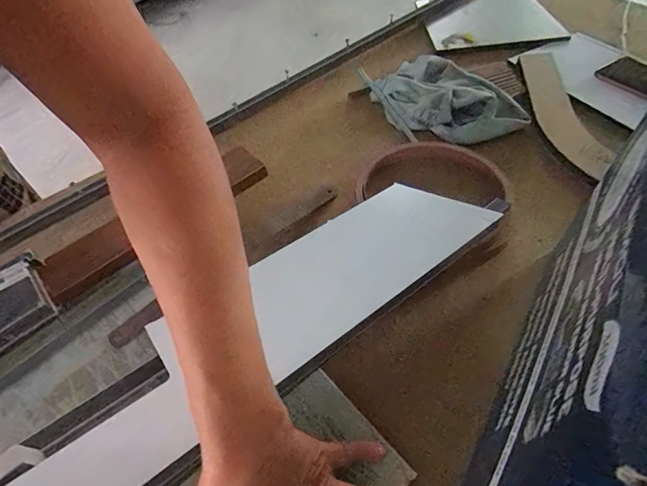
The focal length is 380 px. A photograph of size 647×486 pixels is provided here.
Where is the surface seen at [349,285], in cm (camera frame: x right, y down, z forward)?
(3.6, 5.8, 52.5)

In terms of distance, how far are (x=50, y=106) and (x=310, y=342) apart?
0.436m

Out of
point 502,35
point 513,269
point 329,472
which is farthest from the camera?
point 502,35

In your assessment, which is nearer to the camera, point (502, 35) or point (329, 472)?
point (329, 472)

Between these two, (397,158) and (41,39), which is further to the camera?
(397,158)

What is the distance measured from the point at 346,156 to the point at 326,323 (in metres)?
0.248

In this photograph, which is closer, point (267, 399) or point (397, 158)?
point (267, 399)

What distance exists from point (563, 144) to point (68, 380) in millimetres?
652

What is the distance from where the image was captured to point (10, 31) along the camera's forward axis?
205 mm

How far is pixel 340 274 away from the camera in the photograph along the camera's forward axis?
1.726 feet

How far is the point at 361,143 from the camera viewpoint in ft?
1.879

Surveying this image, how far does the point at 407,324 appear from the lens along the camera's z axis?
380mm

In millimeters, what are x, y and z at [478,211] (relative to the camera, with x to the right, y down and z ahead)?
(165, -33, 402)

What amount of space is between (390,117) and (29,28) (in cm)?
46.6

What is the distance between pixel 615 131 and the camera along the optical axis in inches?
19.96

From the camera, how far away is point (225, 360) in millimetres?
227

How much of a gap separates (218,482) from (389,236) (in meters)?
0.318

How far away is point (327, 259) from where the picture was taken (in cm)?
52.8

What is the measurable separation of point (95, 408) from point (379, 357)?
25.2cm

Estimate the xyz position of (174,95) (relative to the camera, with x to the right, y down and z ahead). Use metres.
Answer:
(-0.096, -0.095, 0.243)

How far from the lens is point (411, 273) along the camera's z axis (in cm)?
46.4

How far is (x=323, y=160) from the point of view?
56.7 centimetres

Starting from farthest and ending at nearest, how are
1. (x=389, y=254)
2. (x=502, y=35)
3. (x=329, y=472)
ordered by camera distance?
(x=502, y=35) > (x=389, y=254) > (x=329, y=472)
